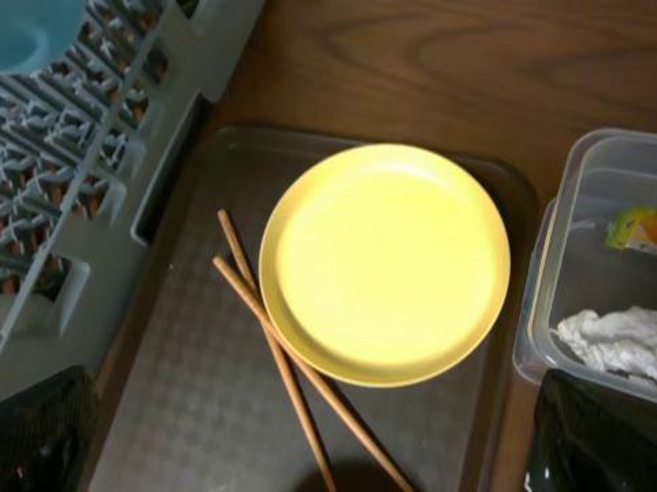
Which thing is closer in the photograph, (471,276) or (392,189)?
(471,276)

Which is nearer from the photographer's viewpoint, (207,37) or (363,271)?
(363,271)

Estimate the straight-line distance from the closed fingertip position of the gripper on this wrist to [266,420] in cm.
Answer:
26.5

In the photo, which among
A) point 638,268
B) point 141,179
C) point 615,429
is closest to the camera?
point 615,429

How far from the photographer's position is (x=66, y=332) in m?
0.340

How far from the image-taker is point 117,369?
374 mm

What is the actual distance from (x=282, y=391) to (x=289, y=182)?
0.573ft

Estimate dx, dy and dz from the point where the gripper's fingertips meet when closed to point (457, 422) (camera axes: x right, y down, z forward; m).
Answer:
(0.093, 0.087, 0.214)

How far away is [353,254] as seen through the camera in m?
0.357

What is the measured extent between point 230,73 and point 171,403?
315 mm

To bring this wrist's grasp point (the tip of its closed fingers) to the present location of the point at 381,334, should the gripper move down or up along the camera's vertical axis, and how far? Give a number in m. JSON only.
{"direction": "down", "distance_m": 0.032}

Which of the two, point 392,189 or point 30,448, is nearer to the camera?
point 30,448

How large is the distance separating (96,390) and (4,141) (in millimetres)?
288

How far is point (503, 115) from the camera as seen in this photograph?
367mm

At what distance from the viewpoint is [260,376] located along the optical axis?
347 millimetres

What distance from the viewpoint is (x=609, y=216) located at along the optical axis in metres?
0.307

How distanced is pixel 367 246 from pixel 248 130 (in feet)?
0.530

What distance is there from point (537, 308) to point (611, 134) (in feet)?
0.342

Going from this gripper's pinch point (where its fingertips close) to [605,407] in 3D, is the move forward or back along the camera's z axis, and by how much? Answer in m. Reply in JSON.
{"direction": "back", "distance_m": 0.020}

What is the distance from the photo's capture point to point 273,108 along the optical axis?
0.418 meters

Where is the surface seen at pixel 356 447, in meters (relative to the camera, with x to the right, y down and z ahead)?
(0.020, 0.144, 0.318)

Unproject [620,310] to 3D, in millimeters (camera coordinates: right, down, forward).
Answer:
(193, 43, 299)

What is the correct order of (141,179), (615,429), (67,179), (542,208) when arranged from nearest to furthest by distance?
1. (615,429)
2. (542,208)
3. (141,179)
4. (67,179)

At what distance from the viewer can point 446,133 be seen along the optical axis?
0.372 meters

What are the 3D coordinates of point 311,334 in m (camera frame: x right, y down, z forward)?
(-0.014, 0.068, 0.346)

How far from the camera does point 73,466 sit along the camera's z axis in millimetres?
88

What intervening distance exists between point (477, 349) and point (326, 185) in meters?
0.171
